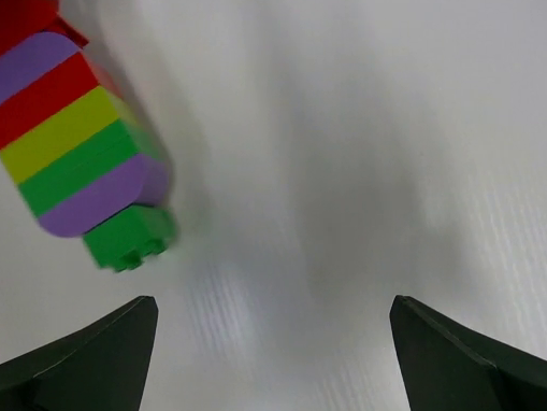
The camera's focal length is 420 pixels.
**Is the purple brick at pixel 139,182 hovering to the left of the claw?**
yes

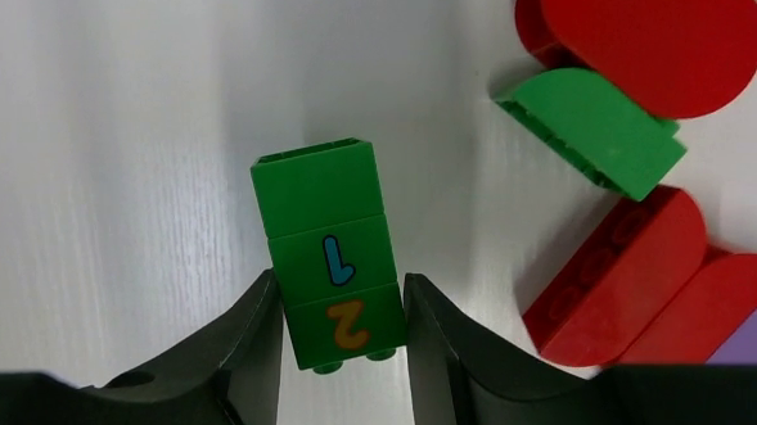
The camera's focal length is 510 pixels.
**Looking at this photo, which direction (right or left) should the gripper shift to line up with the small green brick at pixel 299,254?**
left

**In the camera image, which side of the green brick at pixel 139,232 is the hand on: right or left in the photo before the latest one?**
right

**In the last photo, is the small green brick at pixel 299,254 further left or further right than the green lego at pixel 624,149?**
left

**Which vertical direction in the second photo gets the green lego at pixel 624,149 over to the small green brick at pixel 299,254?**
down

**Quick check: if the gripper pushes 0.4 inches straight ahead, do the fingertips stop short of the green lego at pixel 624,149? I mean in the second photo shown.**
yes

